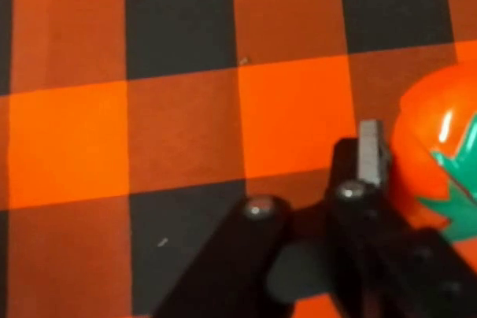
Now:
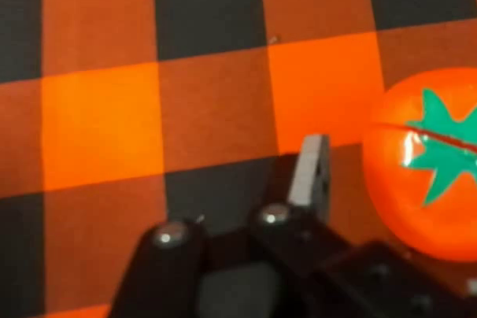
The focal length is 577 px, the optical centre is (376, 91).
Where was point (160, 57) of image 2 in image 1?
[130, 75]
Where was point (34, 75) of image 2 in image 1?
[2, 92]
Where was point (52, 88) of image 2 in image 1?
[20, 105]
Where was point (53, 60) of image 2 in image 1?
[22, 76]
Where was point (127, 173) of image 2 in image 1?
[93, 193]
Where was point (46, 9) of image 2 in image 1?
[16, 25]
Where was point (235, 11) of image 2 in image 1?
[206, 30]
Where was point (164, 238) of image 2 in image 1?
on the gripper
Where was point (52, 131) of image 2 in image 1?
[19, 149]
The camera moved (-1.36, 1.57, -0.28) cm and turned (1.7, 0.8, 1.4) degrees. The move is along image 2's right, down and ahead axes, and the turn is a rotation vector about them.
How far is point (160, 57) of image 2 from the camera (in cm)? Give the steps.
Same point in image 1: (130, 75)
Lens distortion: small
Without the rotation = (130, 75) rotated by (-1.7, -0.8, -1.4) degrees = (120, 98)
Shift in y = 98 - 57 = 41 px
Pixels from centre = 98 - 91 = 7 px
Depth = (focal length * move down - pixels from centre * move ahead) / shift = (577 * 1.57 - 7 * (-0.28)) / 41 = (905.89 - (-1.96)) / 41 = 907.85 / 41 = 22.1 cm
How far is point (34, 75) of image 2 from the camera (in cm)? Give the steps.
Same point in image 1: (2, 92)
Lens distortion: small
Without the rotation = (2, 92) rotated by (-1.7, -0.8, -1.4) degrees = (-9, 119)
Shift in y = 119 - 75 = 44 px
Pixels from centre = 119 - 91 = 28 px
Depth = (focal length * move down - pixels from centre * move ahead) / shift = (577 * 1.57 - 28 * (-0.28)) / 44 = (905.89 - (-7.84)) / 44 = 913.73 / 44 = 20.8 cm
